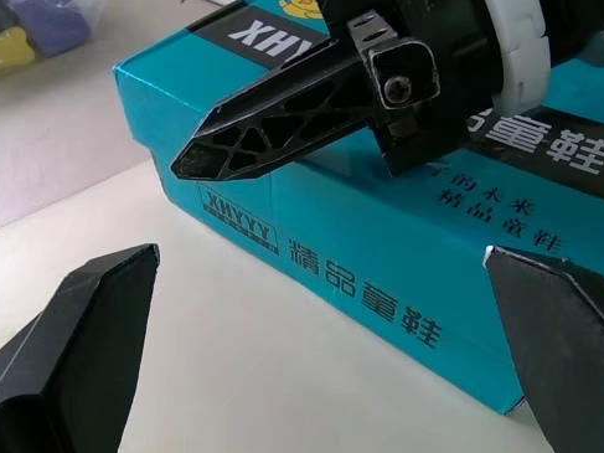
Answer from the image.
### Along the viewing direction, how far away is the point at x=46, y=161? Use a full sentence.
Seen from the camera, the point at x=46, y=161 lies at a depth of 11.0 in.

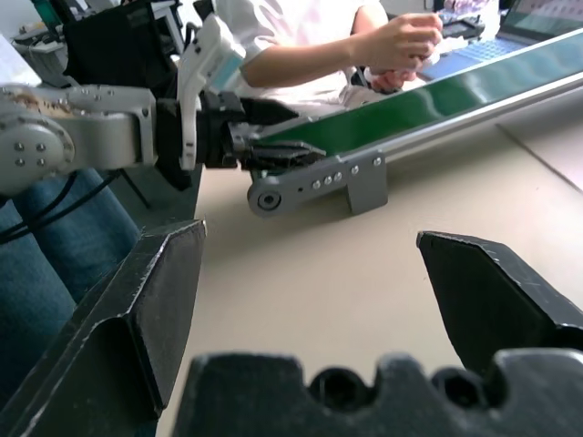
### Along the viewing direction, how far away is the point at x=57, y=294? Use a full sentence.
Seen from the camera, the point at x=57, y=294 lies at a depth of 19.7 in.

